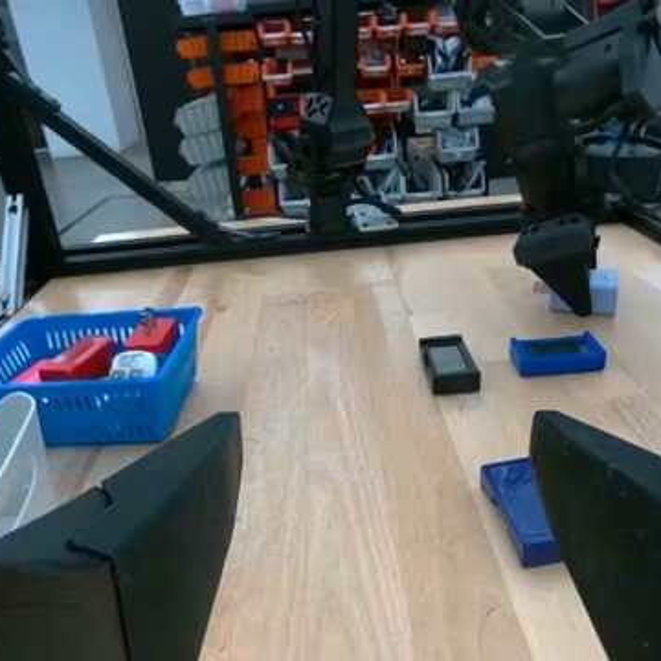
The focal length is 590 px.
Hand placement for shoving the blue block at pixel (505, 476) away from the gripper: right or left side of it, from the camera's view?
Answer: Left.
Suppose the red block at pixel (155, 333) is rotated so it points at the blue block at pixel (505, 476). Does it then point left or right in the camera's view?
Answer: Right.
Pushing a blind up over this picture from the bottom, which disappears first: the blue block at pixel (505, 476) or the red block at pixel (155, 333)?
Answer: The blue block.
